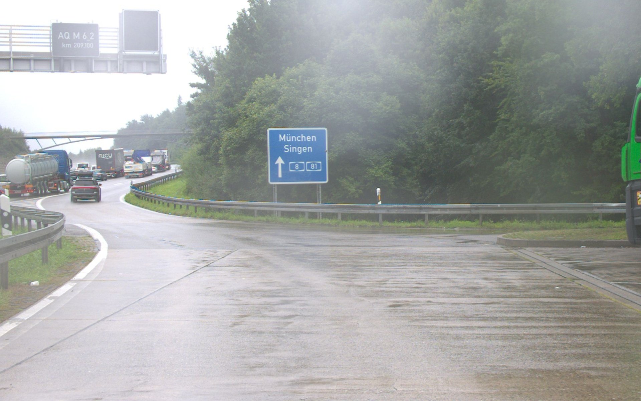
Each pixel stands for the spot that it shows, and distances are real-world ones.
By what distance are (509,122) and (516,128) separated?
0.59 m

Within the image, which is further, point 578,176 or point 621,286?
point 578,176

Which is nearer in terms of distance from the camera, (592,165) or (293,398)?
(293,398)

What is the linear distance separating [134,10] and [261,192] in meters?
13.0

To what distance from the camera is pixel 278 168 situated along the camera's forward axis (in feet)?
153

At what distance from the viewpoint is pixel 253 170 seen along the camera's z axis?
53.6m

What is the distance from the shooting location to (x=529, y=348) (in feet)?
33.4

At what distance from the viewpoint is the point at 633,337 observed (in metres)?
11.0

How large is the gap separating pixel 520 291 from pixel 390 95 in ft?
120

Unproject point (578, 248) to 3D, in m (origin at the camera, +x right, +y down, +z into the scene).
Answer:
(5.56, 1.11, 24.47)

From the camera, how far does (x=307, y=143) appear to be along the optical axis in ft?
155

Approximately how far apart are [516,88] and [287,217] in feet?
57.8

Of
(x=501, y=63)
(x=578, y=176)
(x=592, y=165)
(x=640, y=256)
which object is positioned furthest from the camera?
(x=501, y=63)

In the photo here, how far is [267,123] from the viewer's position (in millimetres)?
52401

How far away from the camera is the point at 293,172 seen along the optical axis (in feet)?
154

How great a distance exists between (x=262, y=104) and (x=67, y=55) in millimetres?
12369

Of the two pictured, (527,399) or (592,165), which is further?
(592,165)

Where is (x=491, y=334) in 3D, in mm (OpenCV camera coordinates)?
(1666, 1321, 11023)

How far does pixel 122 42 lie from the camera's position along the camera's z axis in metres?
43.7

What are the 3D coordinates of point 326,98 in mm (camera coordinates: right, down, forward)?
(347, -4368, 51547)

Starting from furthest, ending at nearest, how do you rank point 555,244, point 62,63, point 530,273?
point 62,63 → point 555,244 → point 530,273

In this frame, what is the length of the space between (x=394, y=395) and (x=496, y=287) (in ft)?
26.3

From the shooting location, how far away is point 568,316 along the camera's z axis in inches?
501
